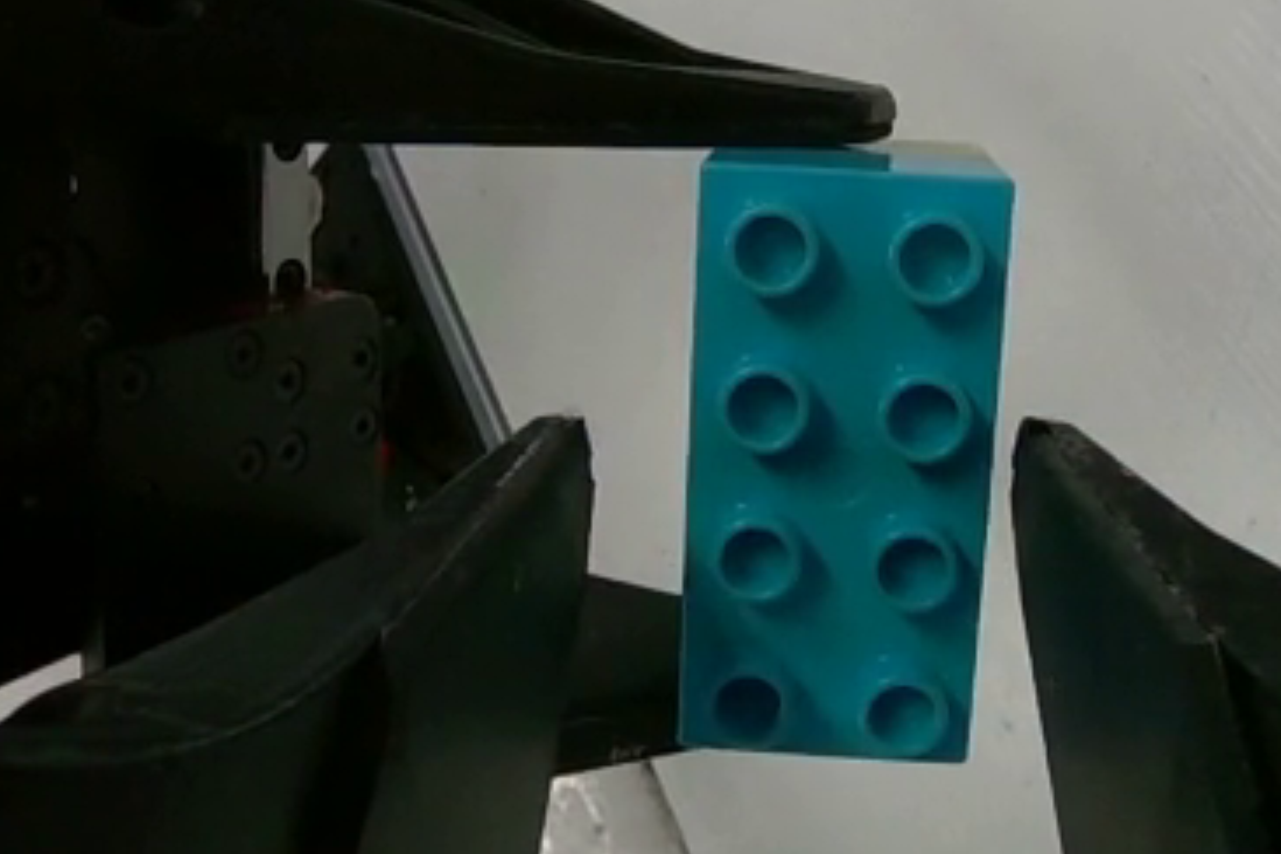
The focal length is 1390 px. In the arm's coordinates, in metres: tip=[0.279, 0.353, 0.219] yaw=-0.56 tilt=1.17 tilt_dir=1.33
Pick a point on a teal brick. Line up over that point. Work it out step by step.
Teal brick: at (852, 453)
Where the gripper would land: (796, 446)
Error right in the picture ≈ 0.011 m
Error up in the picture ≈ -0.001 m
Picture right, in the arm's axes = (cos(yaw), sin(yaw)) = (cos(-0.56), sin(-0.56)) = (0.847, -0.531)
Picture up, in the arm's axes = (-sin(yaw), cos(yaw)) = (0.531, 0.847)
Move = error right × picture right + error up × picture up = 0.011 × (0.847, -0.531) + (-0.001) × (0.531, 0.847) = (0.009, -0.007) m
Goal = tip + move = (0.279, 0.353) + (0.009, -0.007) = (0.288, 0.346) m
Length of the move = √(0.009² + (-0.007)²) = 0.011 m
Lined up already (within 0.02 m)? 0.011 < 0.02, so yes
